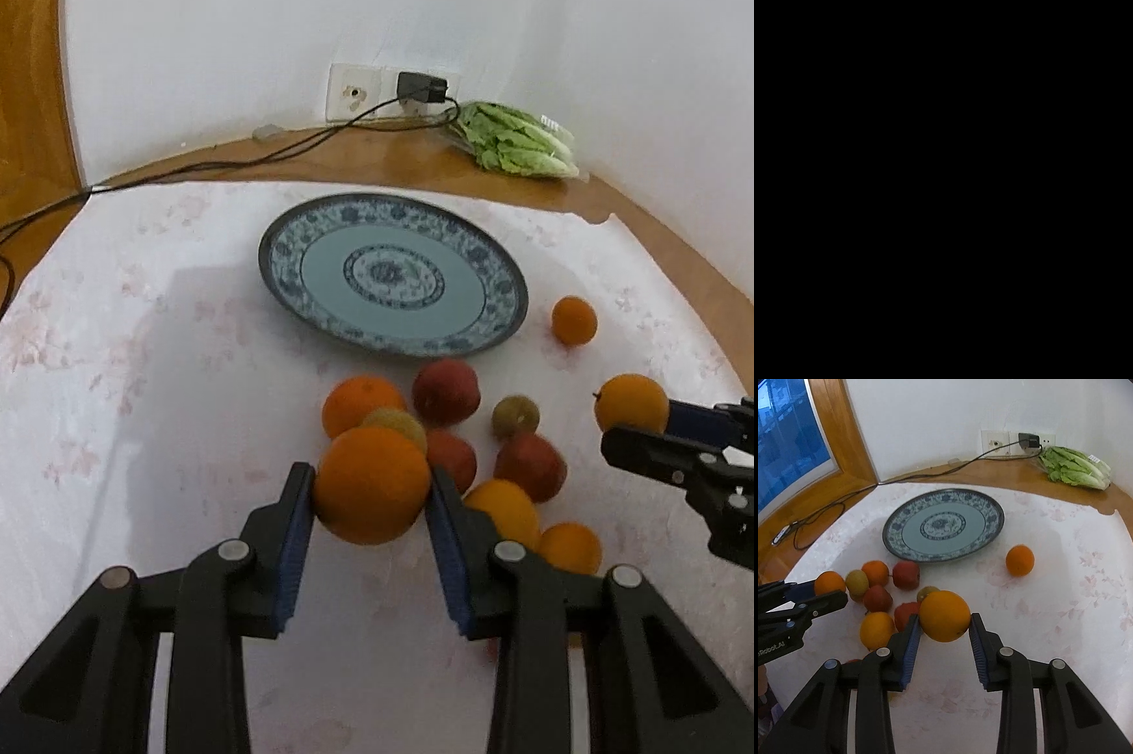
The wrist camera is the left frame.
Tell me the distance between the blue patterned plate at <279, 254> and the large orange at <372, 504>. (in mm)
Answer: About 190 mm.
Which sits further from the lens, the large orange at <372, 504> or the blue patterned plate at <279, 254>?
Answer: That would be the blue patterned plate.
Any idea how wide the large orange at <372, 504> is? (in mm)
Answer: I'd estimate 32 mm.
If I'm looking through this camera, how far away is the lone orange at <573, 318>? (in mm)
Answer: Around 235 mm.
